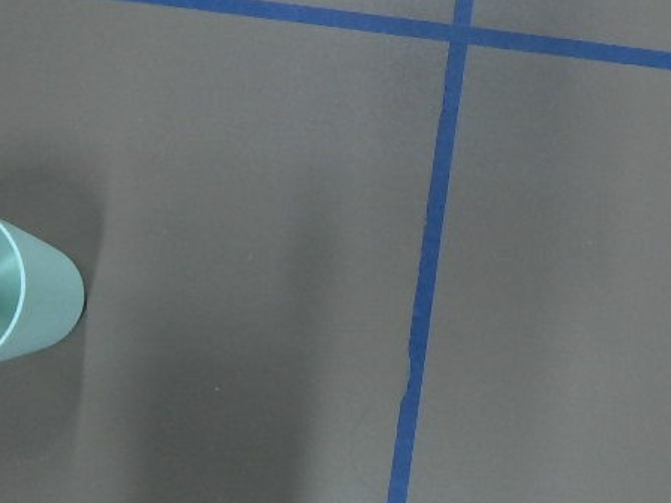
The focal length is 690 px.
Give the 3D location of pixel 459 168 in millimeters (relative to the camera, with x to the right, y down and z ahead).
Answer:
(69, -46, 382)

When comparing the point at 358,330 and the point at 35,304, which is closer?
the point at 35,304

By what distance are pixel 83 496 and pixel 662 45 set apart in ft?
1.325

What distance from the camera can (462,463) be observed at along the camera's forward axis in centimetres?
36.3

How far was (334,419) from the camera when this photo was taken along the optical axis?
1.218 feet

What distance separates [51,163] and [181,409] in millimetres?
155

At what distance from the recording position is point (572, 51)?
0.384 m

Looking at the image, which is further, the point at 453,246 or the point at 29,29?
the point at 29,29

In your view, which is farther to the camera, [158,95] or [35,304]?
[158,95]

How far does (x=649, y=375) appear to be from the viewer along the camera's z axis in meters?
0.360

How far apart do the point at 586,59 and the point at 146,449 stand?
1.064 ft

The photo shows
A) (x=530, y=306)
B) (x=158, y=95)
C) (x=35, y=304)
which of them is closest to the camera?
(x=35, y=304)

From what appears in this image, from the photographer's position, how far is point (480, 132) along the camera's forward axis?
0.383m

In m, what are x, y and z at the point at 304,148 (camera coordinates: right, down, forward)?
(-0.017, -0.057, 0.390)

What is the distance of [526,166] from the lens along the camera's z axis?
14.90 inches

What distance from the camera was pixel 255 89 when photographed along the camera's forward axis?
396 millimetres

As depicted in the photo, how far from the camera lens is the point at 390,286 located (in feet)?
1.237

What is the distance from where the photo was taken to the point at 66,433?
15.04 inches

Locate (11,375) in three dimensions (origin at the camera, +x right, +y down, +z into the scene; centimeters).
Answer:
(-17.6, 6.8, 38.8)

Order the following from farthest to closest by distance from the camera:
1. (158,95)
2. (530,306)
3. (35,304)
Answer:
1. (158,95)
2. (530,306)
3. (35,304)

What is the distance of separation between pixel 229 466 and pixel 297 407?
48 mm

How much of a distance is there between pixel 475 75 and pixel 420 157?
56 millimetres

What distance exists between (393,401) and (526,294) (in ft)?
0.307
